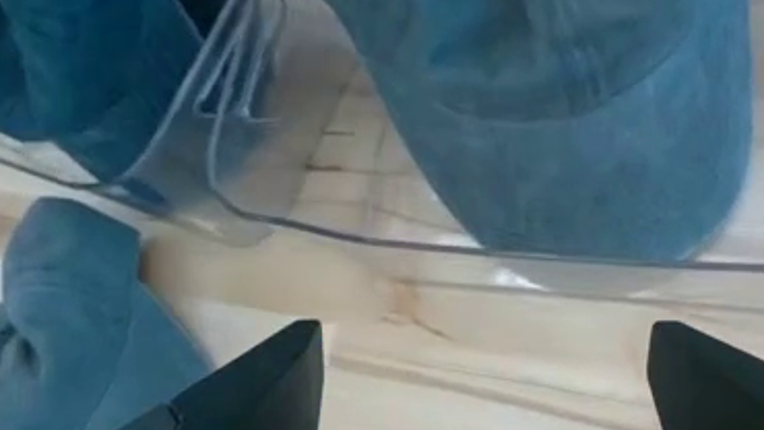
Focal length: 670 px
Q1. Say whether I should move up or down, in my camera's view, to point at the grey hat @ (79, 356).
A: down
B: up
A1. A

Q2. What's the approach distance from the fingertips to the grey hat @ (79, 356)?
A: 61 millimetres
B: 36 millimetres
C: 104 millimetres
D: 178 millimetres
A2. D

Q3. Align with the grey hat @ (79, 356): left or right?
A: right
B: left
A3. B

